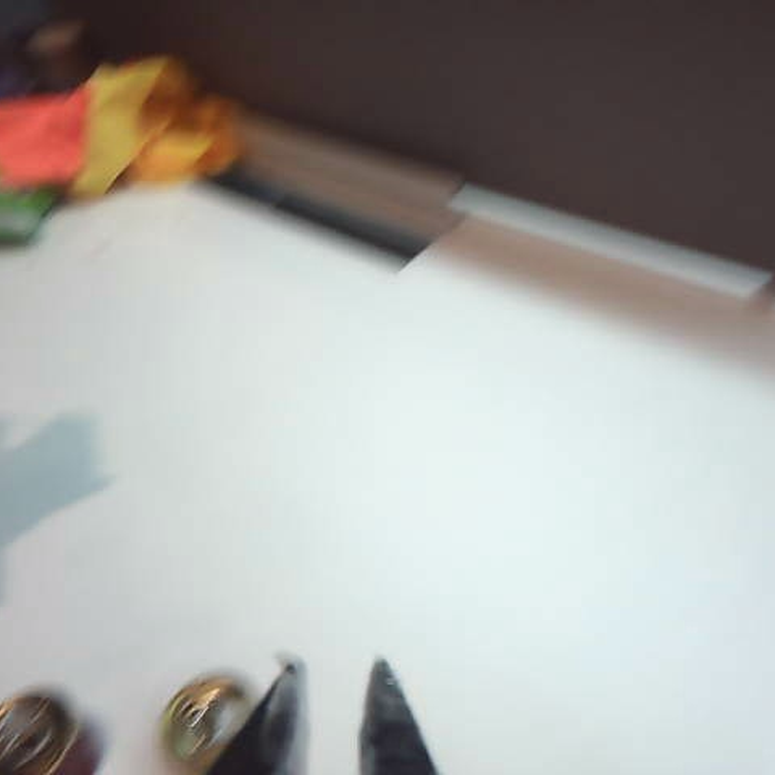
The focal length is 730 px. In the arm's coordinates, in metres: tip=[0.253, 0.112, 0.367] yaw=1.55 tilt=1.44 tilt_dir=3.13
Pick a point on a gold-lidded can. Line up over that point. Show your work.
Gold-lidded can: at (202, 717)
Where the gripper would land: below the picture
Gap right in the picture ≈ -0.115 m
Gap up in the picture ≈ 0.142 m
Picture right, in the arm's axes = (cos(yaw), sin(yaw)) = (cos(1.55), sin(1.55)) = (0.021, 1.000)
Picture up, in the arm's axes = (-sin(yaw), cos(yaw)) = (-1.000, 0.021)
Move = gap right * picture right + gap up * picture up = -0.115 * (0.021, 1.000) + 0.142 * (-1.000, 0.021) = (-0.144, -0.112) m
New position = tip + move = (0.253, 0.112) + (-0.144, -0.112) = (0.109, 0.000) m
Length of the move = sqrt((-0.144)^2 + (-0.112)^2) = 0.182 m
Lined up before moving (within 0.02 m)? 0.182 >= 0.02, so no
